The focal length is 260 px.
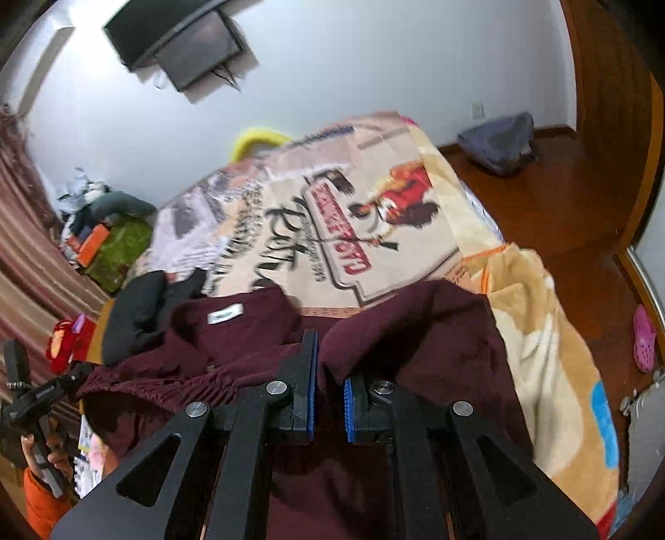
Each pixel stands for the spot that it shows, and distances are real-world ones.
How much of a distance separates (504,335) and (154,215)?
196.5 cm

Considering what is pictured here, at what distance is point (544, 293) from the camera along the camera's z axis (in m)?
0.21

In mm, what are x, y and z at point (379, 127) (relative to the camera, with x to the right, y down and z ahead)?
(134, -361, 541)

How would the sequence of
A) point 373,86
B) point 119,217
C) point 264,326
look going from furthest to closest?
point 119,217 → point 373,86 → point 264,326

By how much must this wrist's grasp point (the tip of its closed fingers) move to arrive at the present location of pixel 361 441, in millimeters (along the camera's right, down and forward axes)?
(10, 13, -65)

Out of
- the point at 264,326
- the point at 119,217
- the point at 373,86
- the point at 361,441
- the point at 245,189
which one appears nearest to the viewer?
the point at 361,441

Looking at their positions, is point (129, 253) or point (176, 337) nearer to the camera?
point (176, 337)

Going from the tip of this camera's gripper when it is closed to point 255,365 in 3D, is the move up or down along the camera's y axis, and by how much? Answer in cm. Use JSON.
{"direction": "down", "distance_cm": 5.4}

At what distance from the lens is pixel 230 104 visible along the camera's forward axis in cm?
104.8

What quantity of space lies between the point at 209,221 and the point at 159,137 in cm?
107.6

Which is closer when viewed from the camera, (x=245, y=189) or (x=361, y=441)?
(x=361, y=441)

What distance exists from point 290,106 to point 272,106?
9.5 centimetres

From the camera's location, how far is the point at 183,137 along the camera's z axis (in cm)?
114.3

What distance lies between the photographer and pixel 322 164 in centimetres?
53.5

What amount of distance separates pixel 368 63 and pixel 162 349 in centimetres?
137.2

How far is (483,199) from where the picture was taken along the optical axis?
98.3cm

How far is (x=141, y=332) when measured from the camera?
33.8 centimetres

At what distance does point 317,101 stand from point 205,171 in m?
0.77

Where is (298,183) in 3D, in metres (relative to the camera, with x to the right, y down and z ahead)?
(-0.057, -0.200, 0.537)

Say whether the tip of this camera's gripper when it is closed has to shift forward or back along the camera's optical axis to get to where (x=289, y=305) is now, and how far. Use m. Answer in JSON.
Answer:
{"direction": "forward", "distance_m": 0.175}

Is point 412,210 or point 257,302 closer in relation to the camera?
point 257,302

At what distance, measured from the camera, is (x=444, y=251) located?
326 millimetres

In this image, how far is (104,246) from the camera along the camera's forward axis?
44.76 inches

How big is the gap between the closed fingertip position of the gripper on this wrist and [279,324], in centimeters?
17.5

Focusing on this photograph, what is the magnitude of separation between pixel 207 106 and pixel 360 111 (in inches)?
31.94

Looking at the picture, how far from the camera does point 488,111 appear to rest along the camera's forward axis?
1043 mm

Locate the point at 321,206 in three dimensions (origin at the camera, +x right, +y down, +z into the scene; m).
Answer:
(-0.005, -0.136, 0.496)
